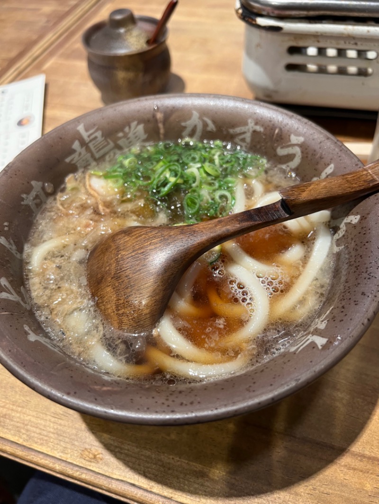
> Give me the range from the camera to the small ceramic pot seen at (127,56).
420 mm
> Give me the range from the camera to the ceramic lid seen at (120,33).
435 mm
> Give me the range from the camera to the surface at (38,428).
307 mm
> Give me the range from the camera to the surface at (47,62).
543 mm
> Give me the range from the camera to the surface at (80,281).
325 mm
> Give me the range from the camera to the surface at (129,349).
301 mm
